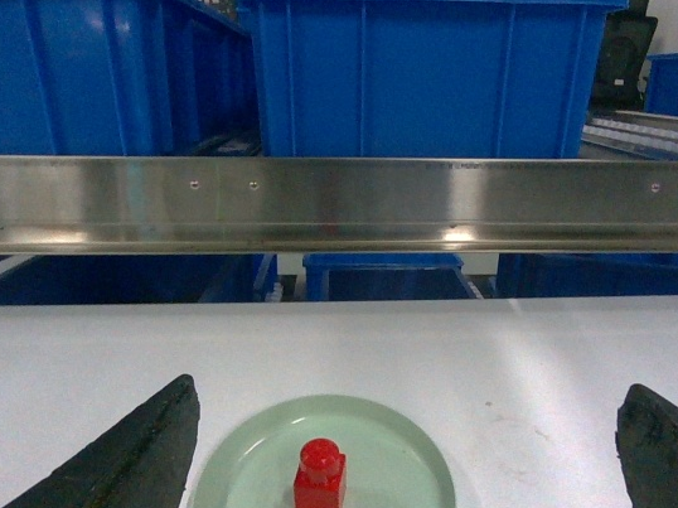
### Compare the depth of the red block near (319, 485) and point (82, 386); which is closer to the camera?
The red block near (319, 485).

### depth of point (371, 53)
45.6 cm.

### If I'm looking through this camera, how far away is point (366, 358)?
49.5 cm.

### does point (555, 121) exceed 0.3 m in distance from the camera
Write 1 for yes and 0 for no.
1

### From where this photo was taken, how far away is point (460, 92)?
46.9 cm.

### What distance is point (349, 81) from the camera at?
46.5 cm.

